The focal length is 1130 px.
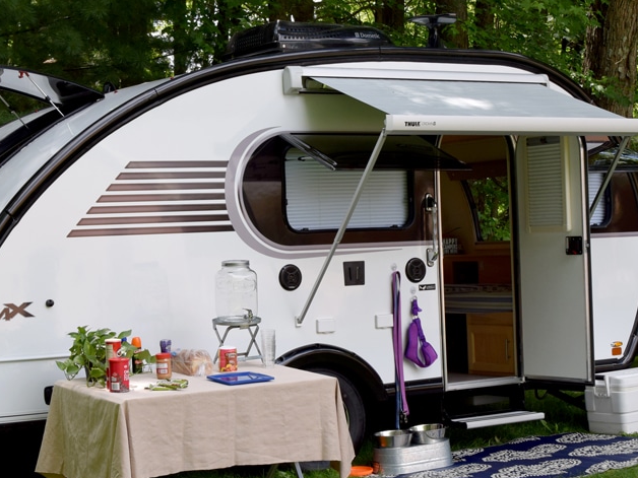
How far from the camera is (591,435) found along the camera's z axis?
8.15 m

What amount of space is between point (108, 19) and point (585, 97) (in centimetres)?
394

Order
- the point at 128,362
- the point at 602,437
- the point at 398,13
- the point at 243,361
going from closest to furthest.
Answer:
1. the point at 128,362
2. the point at 243,361
3. the point at 602,437
4. the point at 398,13

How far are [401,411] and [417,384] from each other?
0.73 ft

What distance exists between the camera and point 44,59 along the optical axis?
9.11 metres

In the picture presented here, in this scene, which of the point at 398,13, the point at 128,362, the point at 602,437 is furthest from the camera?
the point at 398,13

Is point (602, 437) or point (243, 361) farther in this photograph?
point (602, 437)

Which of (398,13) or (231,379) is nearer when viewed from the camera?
(231,379)

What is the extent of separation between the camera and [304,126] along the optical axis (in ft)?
23.0

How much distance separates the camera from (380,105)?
646 cm

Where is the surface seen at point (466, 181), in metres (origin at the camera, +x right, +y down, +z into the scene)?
(1.32, -0.52, 10.11)

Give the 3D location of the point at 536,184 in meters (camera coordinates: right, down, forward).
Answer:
(1.58, -0.40, 8.24)

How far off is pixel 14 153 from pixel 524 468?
11.9 ft

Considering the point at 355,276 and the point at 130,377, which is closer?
the point at 130,377

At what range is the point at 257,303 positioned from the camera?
6636 mm

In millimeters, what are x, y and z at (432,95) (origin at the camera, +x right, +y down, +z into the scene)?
(689, -872, 6915)

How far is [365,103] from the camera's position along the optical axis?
6556 mm

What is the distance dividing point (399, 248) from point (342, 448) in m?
1.94

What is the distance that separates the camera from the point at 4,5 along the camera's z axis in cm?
856

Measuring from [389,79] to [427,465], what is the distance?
2467mm

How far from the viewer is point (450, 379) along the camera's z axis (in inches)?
322

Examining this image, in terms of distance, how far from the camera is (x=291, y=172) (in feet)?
22.8

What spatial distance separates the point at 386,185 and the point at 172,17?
3.84 m
